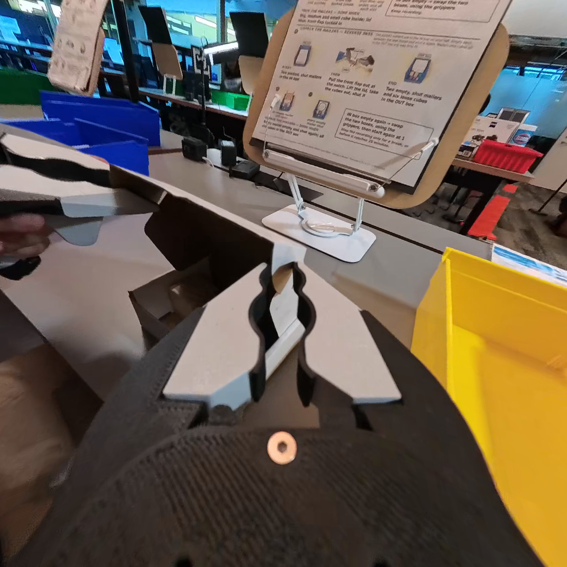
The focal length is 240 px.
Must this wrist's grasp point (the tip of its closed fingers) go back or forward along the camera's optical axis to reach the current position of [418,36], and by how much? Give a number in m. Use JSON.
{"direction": "forward", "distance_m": 0.161}

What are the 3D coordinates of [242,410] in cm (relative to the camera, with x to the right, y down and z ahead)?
(-3.7, 11.5, 21.5)

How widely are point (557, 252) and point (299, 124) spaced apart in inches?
146.17

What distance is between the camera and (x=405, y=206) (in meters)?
0.348

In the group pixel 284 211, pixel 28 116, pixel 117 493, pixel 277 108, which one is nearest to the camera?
pixel 117 493

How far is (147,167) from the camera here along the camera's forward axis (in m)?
0.534

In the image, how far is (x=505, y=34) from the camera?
283mm

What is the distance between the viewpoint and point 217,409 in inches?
2.35

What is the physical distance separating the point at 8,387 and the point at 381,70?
0.628 m

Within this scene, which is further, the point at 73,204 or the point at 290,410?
the point at 290,410

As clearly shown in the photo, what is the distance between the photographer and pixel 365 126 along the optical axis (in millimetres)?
346

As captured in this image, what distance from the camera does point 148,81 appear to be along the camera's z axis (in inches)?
161.31

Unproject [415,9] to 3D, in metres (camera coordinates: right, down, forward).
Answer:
(0.176, -0.363, 0.315)

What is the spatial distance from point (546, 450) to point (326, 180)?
0.402 m

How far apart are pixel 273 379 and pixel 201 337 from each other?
18.6 centimetres

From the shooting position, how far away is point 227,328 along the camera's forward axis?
0.085 m

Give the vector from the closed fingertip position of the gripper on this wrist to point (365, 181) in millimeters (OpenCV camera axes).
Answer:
(120, -134, 194)

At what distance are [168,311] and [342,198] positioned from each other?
24.25 inches

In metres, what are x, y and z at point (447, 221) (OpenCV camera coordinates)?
(1.966, -0.738, 2.851)

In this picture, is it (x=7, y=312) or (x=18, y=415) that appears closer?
(x=18, y=415)

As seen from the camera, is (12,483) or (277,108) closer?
(12,483)

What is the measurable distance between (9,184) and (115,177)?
0.060 meters

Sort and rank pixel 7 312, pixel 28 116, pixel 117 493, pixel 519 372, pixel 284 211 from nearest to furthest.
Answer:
1. pixel 117 493
2. pixel 519 372
3. pixel 284 211
4. pixel 7 312
5. pixel 28 116

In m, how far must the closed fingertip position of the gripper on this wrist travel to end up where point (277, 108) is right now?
0.370

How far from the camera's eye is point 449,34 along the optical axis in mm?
301

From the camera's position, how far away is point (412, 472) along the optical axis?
0.047 meters

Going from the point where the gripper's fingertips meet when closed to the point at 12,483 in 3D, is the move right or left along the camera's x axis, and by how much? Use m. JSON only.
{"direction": "left", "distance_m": 0.252}
